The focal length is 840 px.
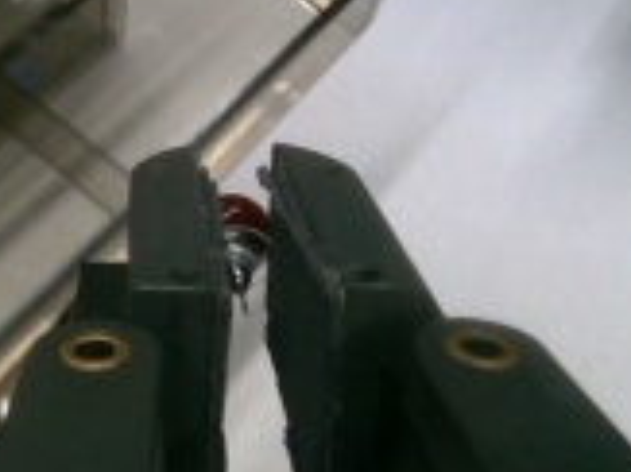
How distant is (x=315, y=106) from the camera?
0.27 metres

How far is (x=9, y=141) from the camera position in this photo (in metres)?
0.23

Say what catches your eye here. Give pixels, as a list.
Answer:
- small red-headed screw (249, 226)

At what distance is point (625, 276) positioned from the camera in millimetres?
262

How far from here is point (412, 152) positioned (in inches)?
10.53

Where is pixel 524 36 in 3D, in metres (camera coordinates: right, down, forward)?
(0.070, -0.069, 0.302)

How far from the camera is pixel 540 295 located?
0.25 meters

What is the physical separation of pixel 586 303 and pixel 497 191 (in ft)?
0.13

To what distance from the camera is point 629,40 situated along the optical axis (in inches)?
12.28

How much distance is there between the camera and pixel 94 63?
0.26m

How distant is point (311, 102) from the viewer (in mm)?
268

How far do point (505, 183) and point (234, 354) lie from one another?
10.2cm

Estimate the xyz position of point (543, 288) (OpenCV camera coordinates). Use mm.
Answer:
(62, 14, 254)
